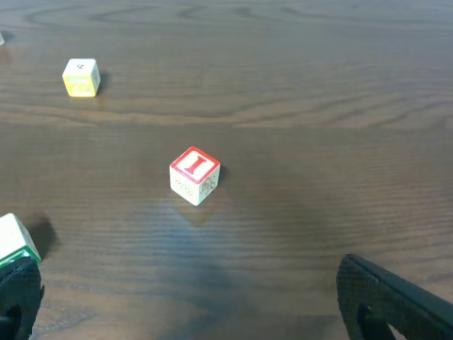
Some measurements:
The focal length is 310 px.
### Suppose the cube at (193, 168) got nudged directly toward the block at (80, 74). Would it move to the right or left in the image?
left

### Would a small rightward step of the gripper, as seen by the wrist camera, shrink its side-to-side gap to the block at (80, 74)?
no

